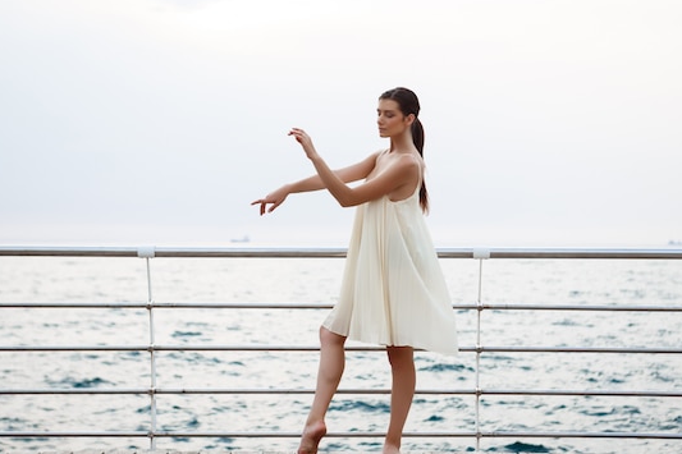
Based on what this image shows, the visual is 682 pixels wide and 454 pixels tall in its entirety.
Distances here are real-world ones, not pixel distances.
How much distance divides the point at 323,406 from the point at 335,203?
0.78m

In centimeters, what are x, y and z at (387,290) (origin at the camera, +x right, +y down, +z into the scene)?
(18, 25, 360)

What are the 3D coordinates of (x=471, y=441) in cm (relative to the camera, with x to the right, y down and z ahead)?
(244, 402, 1721)

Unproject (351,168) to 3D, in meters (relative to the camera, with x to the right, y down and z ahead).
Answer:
(0.04, -0.24, 3.74)

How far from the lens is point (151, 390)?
377cm

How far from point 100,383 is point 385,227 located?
17626 millimetres

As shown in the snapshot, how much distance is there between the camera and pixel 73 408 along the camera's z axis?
59.8 feet

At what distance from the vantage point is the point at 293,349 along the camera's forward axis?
3.67 metres

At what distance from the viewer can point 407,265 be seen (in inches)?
141

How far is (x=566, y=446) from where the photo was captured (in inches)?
609

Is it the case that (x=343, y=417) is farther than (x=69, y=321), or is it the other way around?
(x=69, y=321)

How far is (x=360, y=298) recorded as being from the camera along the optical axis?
3586 millimetres

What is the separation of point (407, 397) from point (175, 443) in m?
14.2

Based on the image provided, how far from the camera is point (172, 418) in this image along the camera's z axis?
16.4 metres

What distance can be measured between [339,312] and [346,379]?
650 inches

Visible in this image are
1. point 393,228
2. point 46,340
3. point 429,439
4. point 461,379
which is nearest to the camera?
point 393,228

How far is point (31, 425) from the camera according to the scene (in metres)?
16.9

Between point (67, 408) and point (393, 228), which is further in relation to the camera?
point (67, 408)

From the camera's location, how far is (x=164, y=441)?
17513 mm

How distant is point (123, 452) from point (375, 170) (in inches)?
61.9

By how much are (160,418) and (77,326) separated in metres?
12.1

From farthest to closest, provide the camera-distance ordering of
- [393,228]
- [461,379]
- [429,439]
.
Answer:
1. [461,379]
2. [429,439]
3. [393,228]
